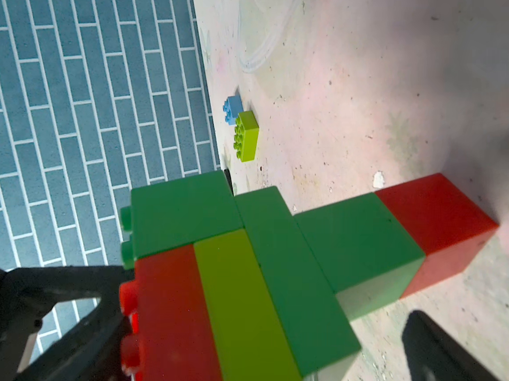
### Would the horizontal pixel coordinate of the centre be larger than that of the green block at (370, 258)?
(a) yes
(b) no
(b)

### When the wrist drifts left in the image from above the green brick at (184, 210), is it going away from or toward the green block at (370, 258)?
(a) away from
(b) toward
(a)

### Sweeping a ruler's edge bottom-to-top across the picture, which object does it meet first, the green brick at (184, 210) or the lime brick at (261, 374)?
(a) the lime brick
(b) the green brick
(a)

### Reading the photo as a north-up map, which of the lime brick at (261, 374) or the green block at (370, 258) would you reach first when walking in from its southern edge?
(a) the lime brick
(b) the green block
(a)

